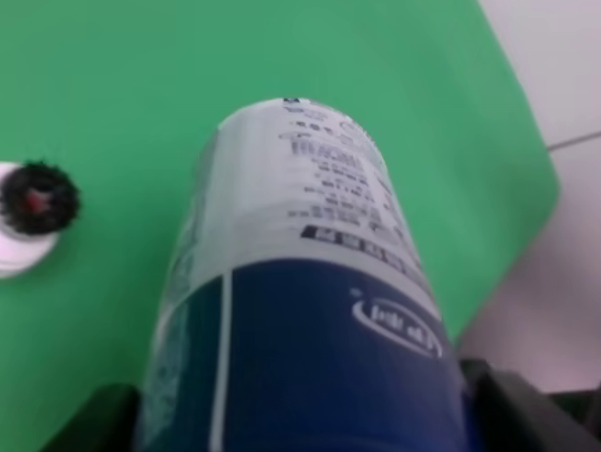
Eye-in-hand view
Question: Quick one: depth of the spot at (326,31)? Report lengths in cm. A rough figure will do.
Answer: 65

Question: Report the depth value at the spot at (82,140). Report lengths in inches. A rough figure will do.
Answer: 19

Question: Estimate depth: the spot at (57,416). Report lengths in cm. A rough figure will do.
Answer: 43

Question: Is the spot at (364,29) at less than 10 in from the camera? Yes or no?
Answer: No

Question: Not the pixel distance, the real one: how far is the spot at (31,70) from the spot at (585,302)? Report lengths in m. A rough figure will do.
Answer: 0.71

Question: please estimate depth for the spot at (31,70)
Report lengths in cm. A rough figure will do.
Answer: 46

